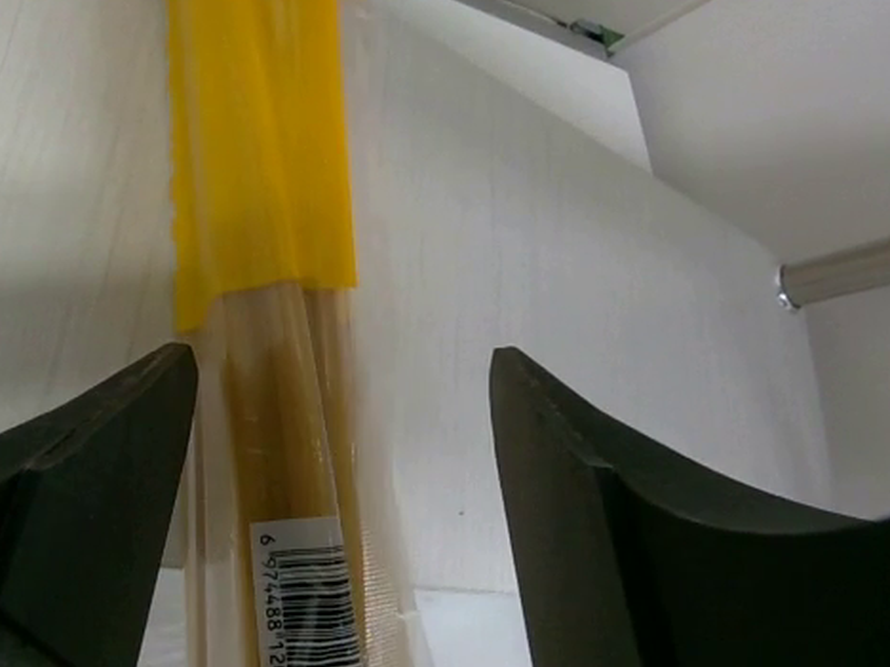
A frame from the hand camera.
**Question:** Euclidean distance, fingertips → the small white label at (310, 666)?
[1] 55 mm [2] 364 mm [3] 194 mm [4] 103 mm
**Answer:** 1

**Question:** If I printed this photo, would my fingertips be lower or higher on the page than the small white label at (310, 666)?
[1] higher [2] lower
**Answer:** 1

